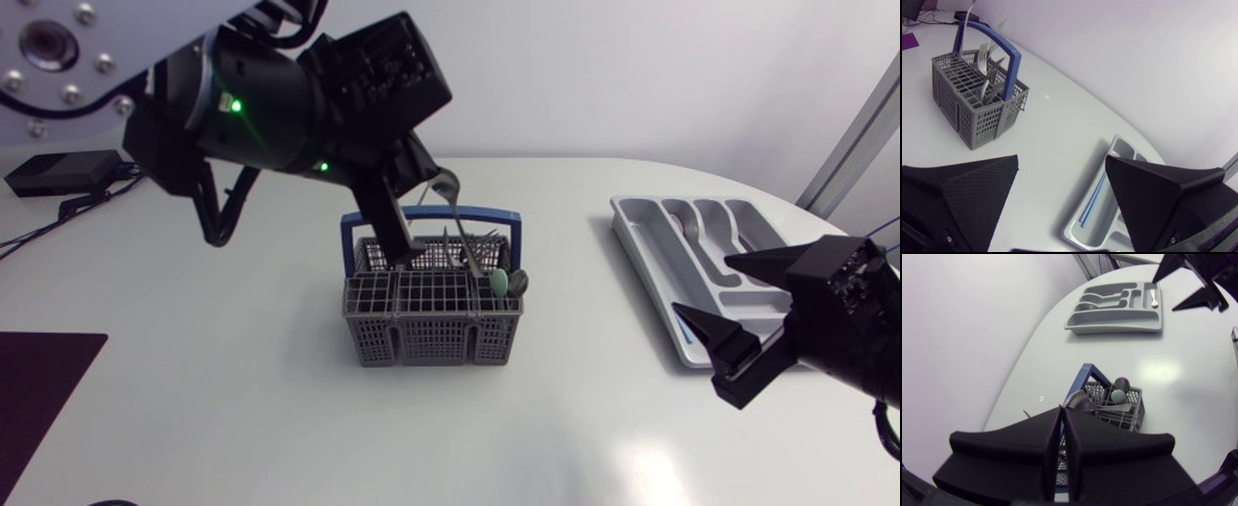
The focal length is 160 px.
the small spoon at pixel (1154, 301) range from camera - 18.9 in
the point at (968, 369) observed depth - 22.3 in
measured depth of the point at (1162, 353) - 15.6 in
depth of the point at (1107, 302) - 24.4 in
